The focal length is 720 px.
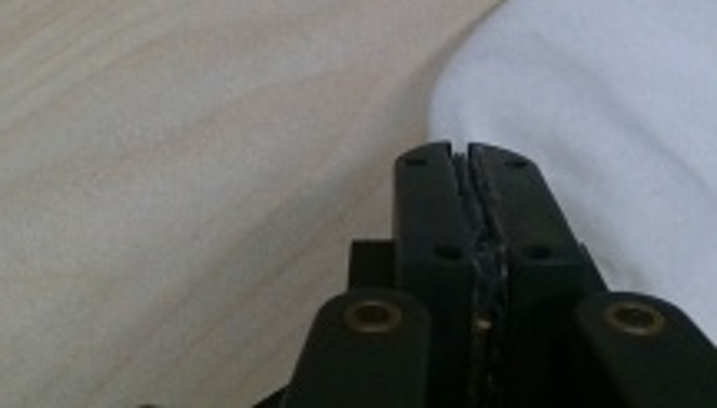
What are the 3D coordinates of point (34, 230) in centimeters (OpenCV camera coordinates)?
(-5.3, 0.4, 12.1)

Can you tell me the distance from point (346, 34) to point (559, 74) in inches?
1.58

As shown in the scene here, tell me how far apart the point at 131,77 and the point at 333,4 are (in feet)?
0.127

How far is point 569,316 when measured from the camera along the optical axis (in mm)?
78

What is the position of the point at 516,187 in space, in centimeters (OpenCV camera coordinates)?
(2.1, -0.2, 9.4)

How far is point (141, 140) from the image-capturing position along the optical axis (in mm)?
125

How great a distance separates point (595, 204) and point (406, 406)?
2.31 inches

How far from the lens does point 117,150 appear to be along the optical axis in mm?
124

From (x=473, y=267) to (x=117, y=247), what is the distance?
66 millimetres

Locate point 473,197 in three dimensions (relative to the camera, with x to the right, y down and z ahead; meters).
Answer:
(0.016, -0.001, 0.097)

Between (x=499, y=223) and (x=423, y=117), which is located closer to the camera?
(x=499, y=223)

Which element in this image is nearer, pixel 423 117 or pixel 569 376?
pixel 569 376

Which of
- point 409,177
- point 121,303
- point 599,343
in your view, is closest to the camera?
point 599,343

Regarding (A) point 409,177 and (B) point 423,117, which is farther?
(B) point 423,117

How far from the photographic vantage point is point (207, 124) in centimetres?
12.6

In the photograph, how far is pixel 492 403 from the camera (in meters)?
0.082

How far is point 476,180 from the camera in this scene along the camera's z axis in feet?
0.328

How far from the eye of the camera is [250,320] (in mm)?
119

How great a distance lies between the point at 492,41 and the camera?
0.120m

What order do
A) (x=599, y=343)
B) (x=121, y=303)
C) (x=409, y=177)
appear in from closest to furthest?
(x=599, y=343)
(x=409, y=177)
(x=121, y=303)

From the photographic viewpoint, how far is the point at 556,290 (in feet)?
0.257

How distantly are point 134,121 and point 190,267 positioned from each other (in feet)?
0.091

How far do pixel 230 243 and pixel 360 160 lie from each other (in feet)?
0.086
